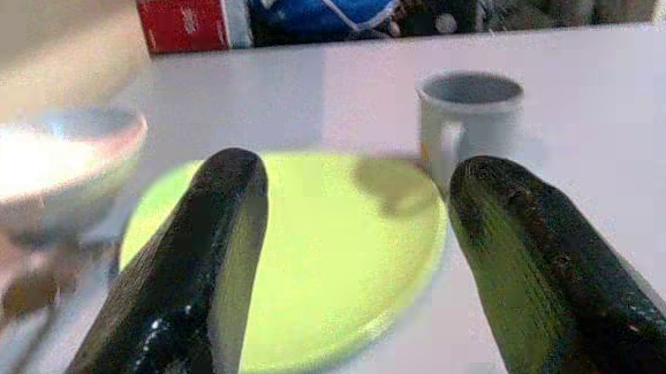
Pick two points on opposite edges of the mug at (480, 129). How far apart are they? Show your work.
Physical span ≈ 6.7 cm
Opposite edges: (421, 133), (516, 128)
Span in the image = √((516 - 421)² + (133 - 128)²) = 95 px
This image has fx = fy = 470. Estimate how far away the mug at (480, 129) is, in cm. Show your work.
Distance = focal length · physical span / span in the image = 470 · 6.7 / 95 = 33.1 cm
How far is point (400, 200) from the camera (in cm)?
34.1
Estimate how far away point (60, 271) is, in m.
0.30
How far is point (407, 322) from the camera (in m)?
0.25
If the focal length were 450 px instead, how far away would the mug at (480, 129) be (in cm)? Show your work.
Distance = focal length · physical span / span in the image = 450 · 6.7 / 95 = 31.7 cm
